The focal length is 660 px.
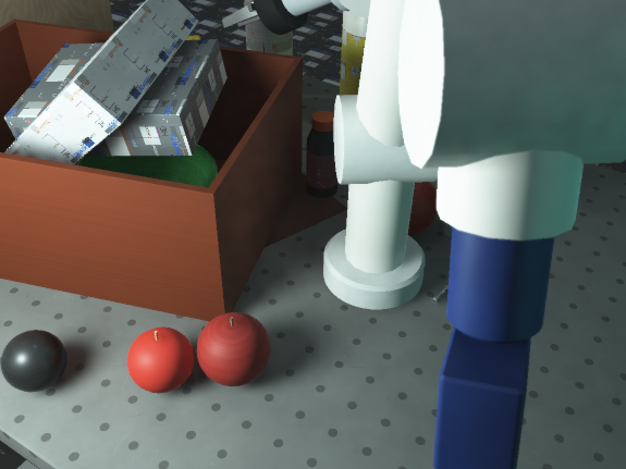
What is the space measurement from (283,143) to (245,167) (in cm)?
14.1

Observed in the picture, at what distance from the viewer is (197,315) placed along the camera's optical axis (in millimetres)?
700

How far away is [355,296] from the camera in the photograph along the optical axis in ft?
2.322

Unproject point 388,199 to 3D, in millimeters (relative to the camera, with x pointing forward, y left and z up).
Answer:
(649, -74, 34)

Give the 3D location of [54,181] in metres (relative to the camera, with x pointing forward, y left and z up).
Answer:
(0.631, 0.244, 0.051)

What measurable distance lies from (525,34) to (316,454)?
17.05 inches

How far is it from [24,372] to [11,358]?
1.8 cm

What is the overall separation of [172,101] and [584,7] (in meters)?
0.499

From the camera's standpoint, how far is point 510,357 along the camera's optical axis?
31.8 centimetres

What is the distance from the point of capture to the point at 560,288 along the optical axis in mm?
748

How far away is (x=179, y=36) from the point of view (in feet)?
2.424

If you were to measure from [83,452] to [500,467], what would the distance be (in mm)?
402

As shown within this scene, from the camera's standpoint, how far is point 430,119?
0.900 feet

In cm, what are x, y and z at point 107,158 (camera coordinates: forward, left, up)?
(87.4, 27.0, 10.0)

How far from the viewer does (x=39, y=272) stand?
724 millimetres

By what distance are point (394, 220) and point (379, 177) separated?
0.062 meters

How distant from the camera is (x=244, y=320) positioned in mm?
619

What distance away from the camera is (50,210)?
658 mm
